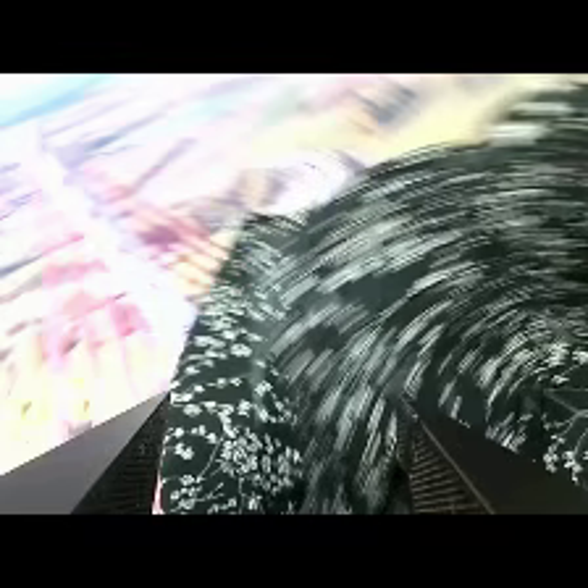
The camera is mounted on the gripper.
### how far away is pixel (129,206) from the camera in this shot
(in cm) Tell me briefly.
Approximately 62.1 cm.

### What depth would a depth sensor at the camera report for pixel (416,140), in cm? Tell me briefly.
71.3 cm.

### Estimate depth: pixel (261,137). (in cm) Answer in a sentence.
It's roughly 68.8 cm from the lens.

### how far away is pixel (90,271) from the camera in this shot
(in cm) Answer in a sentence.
That's 58.0 cm.

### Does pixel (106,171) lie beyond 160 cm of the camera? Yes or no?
no

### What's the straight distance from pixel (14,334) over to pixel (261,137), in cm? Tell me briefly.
Estimated: 32.8 cm.

